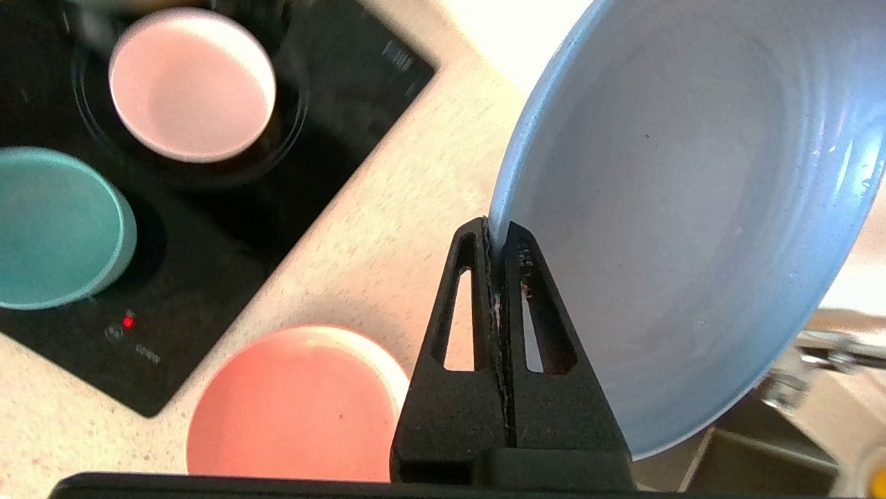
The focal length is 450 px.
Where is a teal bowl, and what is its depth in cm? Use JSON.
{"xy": [59, 229], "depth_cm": 38.1}
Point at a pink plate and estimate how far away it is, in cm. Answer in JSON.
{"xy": [297, 405], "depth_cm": 42.1}
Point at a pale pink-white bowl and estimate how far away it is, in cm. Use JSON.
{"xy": [192, 83], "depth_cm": 40.3}
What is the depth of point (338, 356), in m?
0.44
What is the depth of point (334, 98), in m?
0.47
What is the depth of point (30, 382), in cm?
38.0
